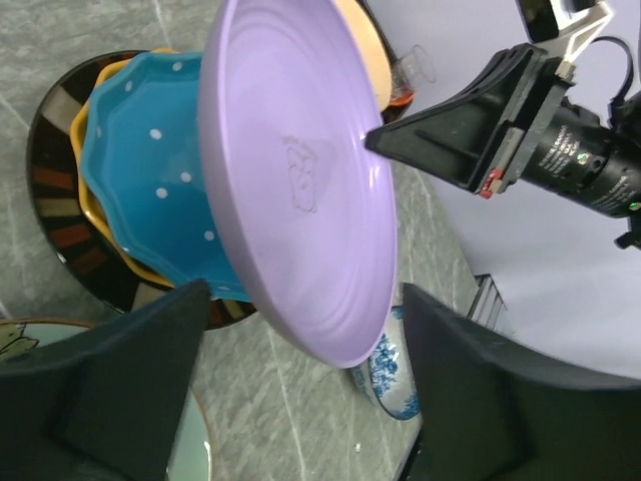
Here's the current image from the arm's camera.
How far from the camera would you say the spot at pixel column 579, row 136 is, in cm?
approximately 26.3 cm
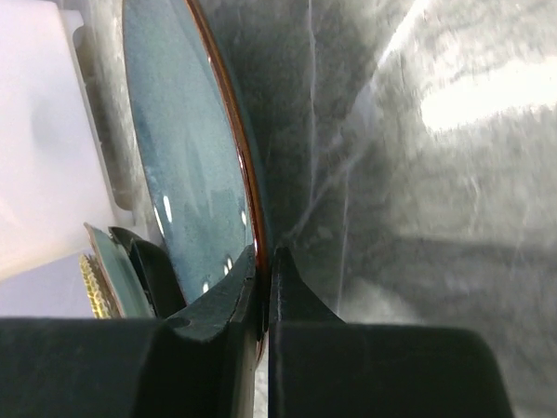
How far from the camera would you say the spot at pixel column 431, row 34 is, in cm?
approximately 9.5 cm
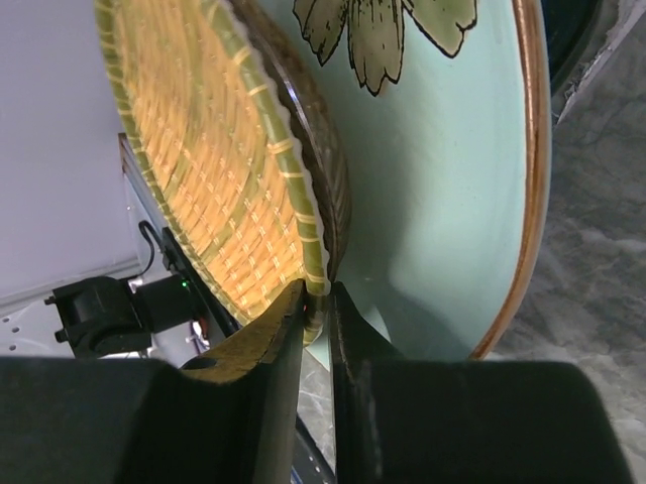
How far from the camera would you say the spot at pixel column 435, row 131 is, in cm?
approximately 9.9 cm
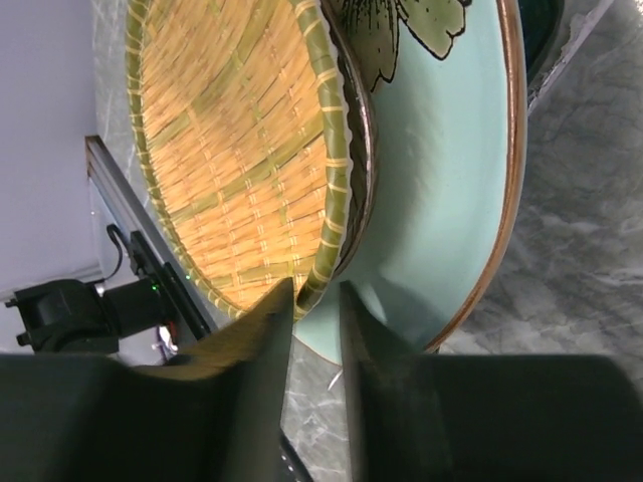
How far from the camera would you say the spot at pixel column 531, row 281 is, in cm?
approximately 16.1 cm
